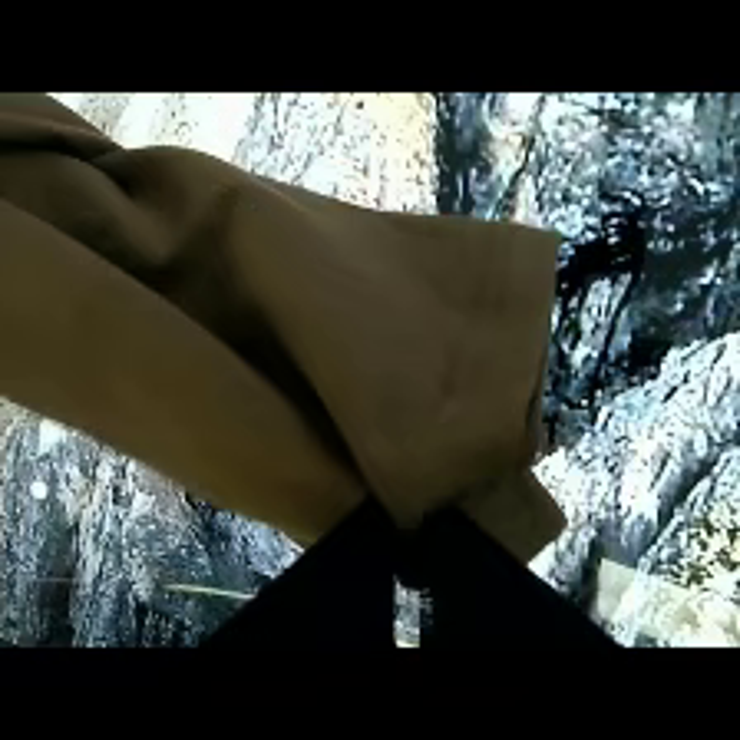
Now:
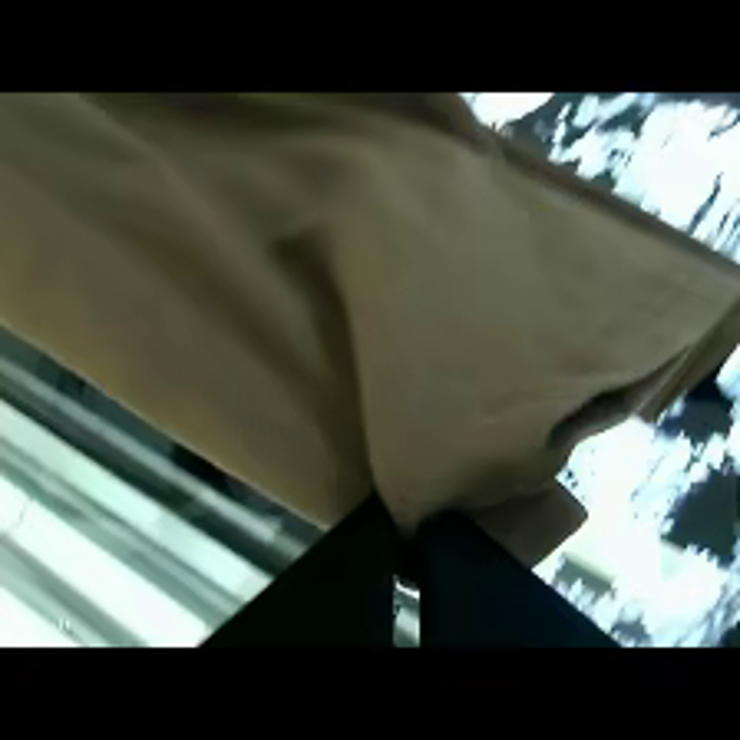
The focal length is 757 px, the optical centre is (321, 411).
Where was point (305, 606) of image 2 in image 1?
on the gripper
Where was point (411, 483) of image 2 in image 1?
moved
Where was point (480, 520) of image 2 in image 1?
on the gripper
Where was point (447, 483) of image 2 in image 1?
moved
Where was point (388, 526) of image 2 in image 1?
on the gripper
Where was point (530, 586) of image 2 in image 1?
on the gripper
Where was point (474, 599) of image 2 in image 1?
on the gripper
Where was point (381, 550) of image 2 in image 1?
on the gripper
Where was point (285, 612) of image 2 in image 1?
on the gripper
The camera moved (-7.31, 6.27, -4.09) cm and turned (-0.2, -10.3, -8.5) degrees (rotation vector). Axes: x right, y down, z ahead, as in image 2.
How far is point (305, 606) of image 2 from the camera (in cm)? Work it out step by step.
In image 1: it moves with the camera, so can't triangulate
Depth by eye ≈ 10.9 cm
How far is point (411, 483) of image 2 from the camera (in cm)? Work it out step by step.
In image 1: it moved, so can't triangulate
Depth by eye ≈ 14.9 cm
